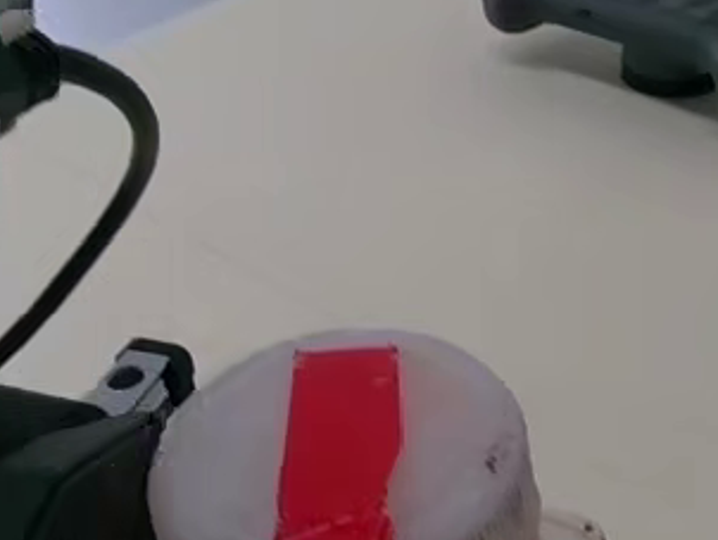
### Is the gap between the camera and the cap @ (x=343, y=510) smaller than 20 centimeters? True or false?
true

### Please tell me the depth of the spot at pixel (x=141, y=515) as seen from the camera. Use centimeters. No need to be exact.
About 9 centimeters.

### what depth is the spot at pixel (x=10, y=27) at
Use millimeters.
Its depth is about 148 millimeters.

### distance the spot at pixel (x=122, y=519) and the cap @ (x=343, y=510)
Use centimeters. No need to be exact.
approx 2 centimeters

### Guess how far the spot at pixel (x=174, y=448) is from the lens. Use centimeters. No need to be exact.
Roughly 9 centimeters.

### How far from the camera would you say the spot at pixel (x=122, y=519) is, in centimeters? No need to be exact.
8 centimeters, roughly.

